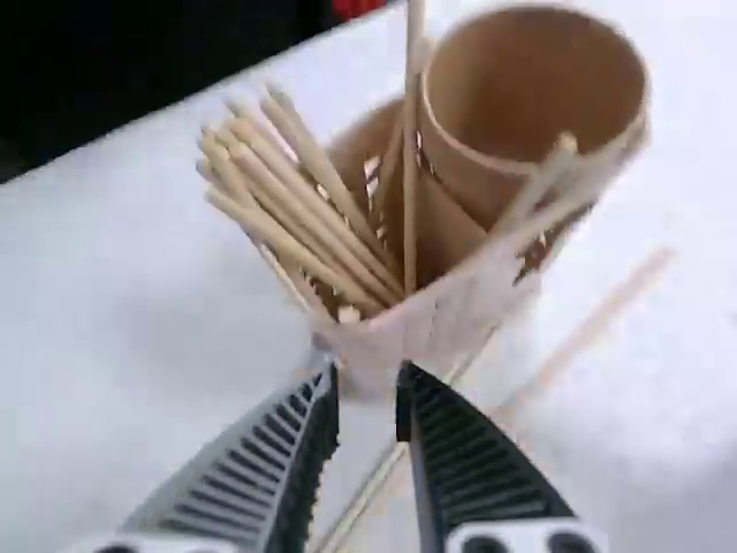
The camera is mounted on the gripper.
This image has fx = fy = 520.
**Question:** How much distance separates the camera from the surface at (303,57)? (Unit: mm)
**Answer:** About 433 mm.

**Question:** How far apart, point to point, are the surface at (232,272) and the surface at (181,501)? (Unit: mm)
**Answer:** About 282 mm.

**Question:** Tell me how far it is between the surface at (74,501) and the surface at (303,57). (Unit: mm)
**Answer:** About 358 mm.

